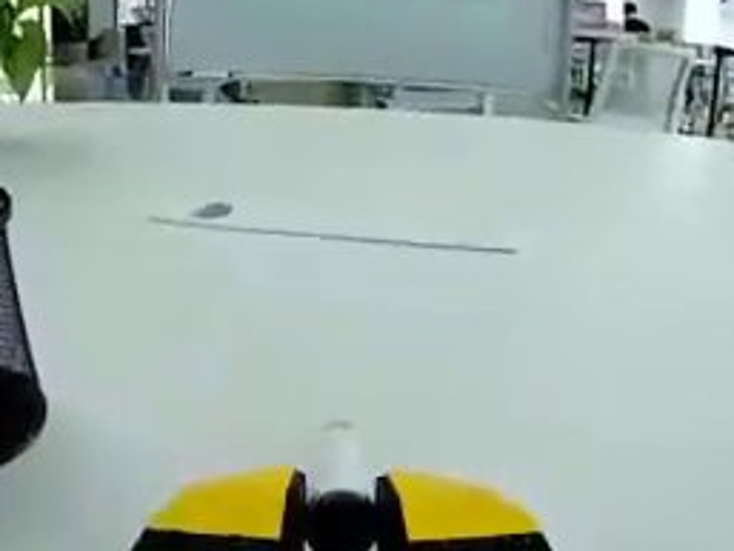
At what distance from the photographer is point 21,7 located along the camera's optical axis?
1.848 feet

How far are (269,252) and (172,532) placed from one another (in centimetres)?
35.1

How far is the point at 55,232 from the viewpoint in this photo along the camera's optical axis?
17.43 inches

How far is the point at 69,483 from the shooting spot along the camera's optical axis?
0.203m

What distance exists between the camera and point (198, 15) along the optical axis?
4.089ft

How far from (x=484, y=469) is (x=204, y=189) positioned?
417 millimetres

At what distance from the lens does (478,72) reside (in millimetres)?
1196

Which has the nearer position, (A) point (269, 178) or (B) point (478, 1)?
(A) point (269, 178)

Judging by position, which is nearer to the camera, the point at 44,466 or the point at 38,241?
the point at 44,466

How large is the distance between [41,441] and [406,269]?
257mm

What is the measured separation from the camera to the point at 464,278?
0.394 meters

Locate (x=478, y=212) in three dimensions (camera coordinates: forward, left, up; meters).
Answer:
(0.515, -0.097, 0.053)

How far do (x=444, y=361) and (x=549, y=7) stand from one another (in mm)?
1055

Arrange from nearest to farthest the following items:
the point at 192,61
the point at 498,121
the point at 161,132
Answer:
the point at 161,132
the point at 498,121
the point at 192,61

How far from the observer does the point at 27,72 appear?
595 millimetres

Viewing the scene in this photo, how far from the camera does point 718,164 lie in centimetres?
74.4

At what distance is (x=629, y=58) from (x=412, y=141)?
5.955 feet

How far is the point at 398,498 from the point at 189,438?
0.521 ft

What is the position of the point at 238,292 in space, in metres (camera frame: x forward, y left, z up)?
(0.365, 0.079, -0.011)

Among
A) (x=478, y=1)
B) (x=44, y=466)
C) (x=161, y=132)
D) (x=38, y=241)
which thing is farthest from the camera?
(x=478, y=1)

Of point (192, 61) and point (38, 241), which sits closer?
point (38, 241)

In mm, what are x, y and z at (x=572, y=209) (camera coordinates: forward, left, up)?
(529, -190, 57)

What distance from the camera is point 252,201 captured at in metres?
0.530
